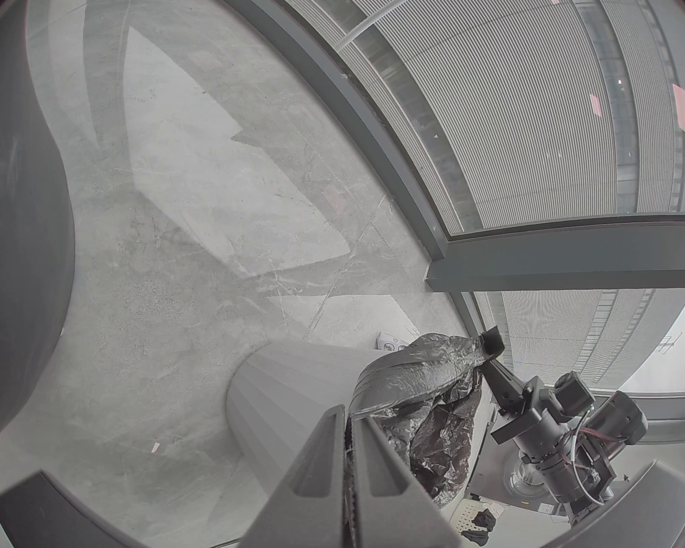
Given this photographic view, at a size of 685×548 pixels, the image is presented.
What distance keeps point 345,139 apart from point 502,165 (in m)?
0.35

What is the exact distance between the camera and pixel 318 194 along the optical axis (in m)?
0.38

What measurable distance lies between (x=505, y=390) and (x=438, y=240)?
49.7 cm

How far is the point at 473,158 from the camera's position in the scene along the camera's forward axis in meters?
0.44

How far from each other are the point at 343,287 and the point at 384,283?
5.00 inches

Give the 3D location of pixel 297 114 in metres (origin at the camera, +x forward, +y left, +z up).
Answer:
(0.353, 0.080, 0.290)

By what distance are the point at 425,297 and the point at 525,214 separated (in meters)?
0.36

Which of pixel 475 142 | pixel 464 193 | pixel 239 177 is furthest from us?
pixel 464 193

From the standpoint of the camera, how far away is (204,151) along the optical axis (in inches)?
9.79

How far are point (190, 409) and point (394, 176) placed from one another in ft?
1.90

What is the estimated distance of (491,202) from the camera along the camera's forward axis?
0.50 metres

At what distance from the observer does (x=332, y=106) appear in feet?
1.34

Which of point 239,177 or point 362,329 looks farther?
point 362,329

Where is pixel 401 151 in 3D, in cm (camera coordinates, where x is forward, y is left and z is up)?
(50.2, -14.3, 30.4)

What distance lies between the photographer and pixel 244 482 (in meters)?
0.24

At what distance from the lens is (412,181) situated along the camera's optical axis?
52.6 centimetres

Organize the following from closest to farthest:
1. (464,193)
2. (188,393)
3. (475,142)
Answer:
(188,393), (475,142), (464,193)

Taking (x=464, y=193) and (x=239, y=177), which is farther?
(x=464, y=193)

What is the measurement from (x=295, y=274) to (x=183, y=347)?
0.623 feet

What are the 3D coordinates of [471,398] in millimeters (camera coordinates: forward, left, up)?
(192, -137, -129)

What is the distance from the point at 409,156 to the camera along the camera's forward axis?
0.52 metres

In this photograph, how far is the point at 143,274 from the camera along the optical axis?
201 millimetres

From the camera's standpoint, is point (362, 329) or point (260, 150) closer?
point (260, 150)
